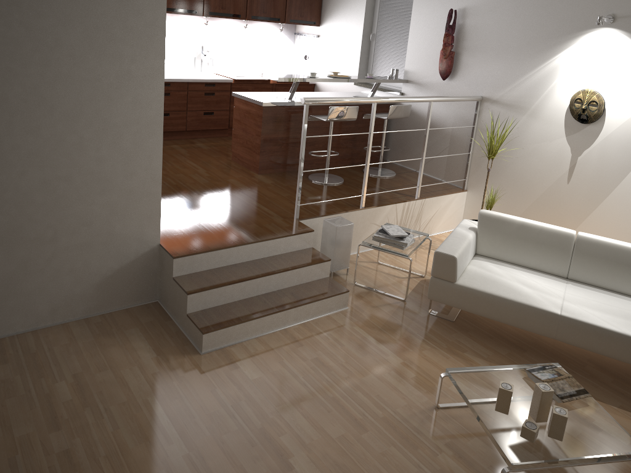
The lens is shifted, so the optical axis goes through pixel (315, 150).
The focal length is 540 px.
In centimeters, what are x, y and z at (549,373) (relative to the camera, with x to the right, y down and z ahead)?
(133, 127, 306)

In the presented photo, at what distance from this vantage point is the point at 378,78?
6379 millimetres

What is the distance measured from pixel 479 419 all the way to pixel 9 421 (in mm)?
2379

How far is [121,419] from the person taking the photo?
2817mm

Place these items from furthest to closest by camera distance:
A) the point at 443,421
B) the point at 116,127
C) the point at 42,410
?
the point at 116,127 > the point at 443,421 > the point at 42,410

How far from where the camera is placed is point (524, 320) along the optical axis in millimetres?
3680

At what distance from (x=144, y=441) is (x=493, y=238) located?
114 inches

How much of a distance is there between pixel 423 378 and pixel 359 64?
4675 mm

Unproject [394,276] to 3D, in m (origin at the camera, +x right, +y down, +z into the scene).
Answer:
(0.69, 1.11, 4.73)

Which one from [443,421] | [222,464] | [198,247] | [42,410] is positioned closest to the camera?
[222,464]

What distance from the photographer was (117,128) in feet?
11.5

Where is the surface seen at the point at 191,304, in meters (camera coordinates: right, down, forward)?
(-0.82, 1.02, 3.58)

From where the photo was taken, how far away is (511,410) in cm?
279

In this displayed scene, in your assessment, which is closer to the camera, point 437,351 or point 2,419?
point 2,419

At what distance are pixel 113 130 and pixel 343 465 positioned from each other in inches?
93.4

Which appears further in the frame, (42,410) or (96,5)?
(96,5)

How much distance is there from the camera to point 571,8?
16.1ft

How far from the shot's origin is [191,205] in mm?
4712

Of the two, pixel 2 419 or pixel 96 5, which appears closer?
pixel 2 419

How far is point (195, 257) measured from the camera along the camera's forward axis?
12.5 feet

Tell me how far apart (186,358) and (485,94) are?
13.0ft

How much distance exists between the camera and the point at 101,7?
328 centimetres

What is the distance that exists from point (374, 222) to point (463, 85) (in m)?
1.91
